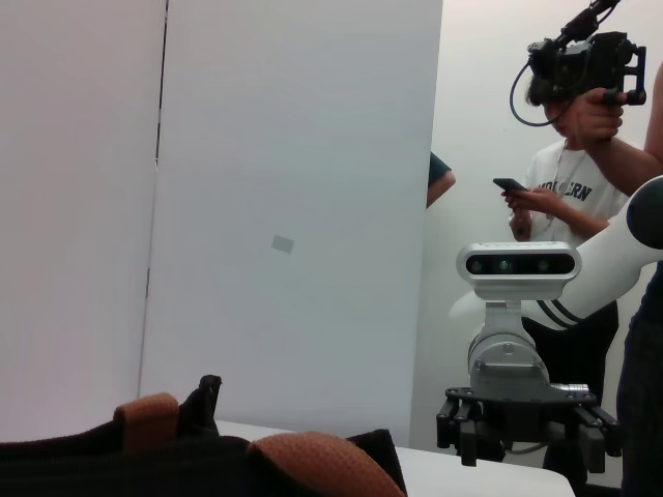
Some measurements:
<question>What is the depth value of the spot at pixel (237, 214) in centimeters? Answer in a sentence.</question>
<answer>I'd estimate 92.3 centimeters.</answer>
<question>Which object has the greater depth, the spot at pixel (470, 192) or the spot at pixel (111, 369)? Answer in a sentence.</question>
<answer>That would be the spot at pixel (470, 192).</answer>
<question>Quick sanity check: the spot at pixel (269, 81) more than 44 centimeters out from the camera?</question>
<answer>yes</answer>
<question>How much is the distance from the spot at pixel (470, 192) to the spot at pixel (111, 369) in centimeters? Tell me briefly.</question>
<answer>~164.4 centimeters</answer>
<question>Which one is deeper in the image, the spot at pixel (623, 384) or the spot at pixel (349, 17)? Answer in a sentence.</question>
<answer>My answer is the spot at pixel (623, 384).</answer>
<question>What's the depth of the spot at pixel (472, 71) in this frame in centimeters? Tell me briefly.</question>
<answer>Somewhere near 223.8 centimeters.</answer>
